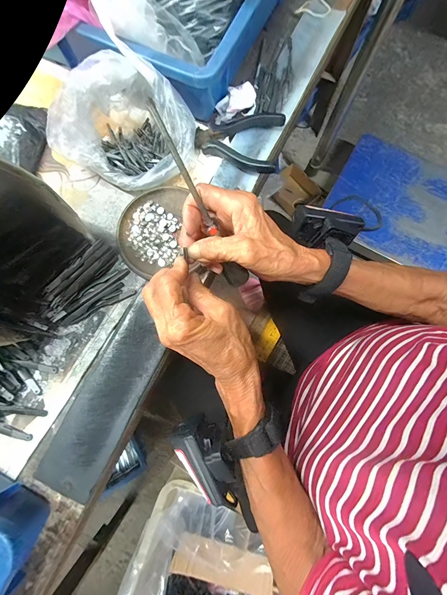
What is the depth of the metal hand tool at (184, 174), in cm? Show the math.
Edges: (148, 100), (215, 234)
True size parallel to the image plane: about 11.5 cm
Apparent size = sqrt((215 - 148)^2 + (234 - 100)^2) = 150 px
Focal length: about 270 px
Distance = focal length * true size / apparent size = 270 * 11.5 / 150 = 20.7 cm
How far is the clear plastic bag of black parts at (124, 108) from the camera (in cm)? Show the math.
Edges: (63, 84), (195, 161)
True size parallel to the image plane: about 16.8 cm
Apparent size = sqrt((195 - 63)^2 + (161 - 84)^2) = 153 px
Distance = focal length * true size / apparent size = 270 * 16.8 / 153 = 29.6 cm
